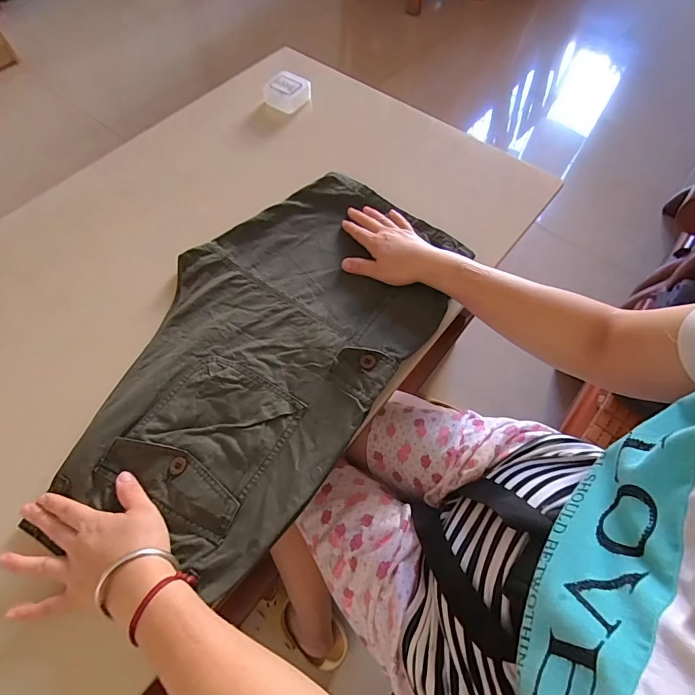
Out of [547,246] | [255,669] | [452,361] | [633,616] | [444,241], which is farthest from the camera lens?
[547,246]

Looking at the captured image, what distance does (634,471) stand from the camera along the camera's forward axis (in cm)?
25.3

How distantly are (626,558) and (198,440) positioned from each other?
36.8 centimetres

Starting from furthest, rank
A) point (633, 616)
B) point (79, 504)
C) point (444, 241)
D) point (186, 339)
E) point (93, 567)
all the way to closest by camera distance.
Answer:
point (444, 241), point (186, 339), point (79, 504), point (93, 567), point (633, 616)

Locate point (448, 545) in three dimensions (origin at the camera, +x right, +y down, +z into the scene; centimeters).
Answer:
(9.5, 18.6, 36.9)

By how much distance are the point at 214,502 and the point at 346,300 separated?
10.70 inches

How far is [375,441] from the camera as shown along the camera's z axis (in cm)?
53.6

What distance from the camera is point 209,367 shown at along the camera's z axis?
1.483 ft

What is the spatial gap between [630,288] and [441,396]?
2.272ft

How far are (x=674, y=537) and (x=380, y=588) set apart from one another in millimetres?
290

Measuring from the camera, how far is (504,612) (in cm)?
28.6

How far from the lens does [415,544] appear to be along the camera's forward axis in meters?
0.426

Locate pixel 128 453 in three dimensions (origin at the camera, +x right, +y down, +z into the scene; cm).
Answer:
(-22.5, 10.8, 40.3)

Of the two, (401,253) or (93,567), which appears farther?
(401,253)

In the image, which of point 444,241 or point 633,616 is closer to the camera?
point 633,616

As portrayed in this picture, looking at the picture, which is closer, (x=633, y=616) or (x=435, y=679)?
(x=633, y=616)

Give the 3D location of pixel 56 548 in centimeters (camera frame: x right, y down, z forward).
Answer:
(-27.1, 18.7, 36.5)

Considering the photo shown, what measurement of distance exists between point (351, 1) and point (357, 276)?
2.315m

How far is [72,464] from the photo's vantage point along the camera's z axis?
15.57 inches

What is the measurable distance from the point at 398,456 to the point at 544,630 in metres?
0.293

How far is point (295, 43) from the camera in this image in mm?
2267

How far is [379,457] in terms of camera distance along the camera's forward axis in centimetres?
53.4

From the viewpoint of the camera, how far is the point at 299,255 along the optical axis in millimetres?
540
